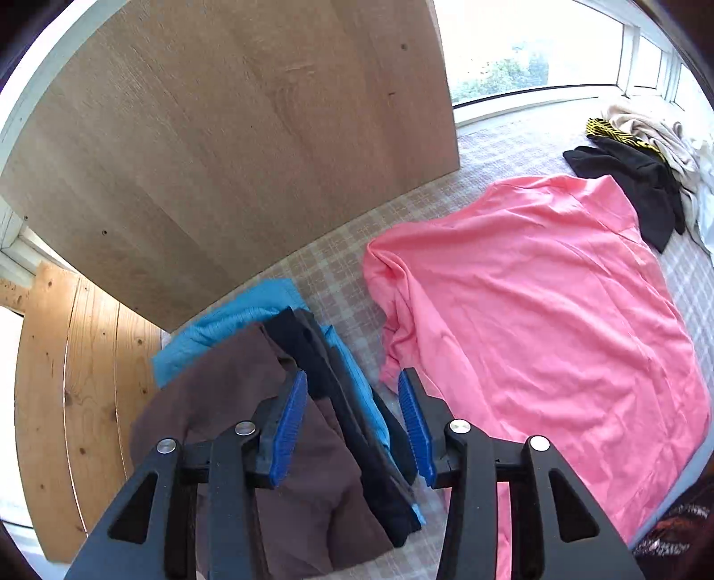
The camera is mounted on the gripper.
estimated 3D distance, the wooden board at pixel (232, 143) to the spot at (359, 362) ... 27 centimeters
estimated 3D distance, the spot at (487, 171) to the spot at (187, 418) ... 47 centimeters
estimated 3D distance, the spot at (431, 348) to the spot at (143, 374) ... 41 centimeters
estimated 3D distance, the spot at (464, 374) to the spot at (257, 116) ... 32 centimeters
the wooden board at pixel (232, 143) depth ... 23 centimeters
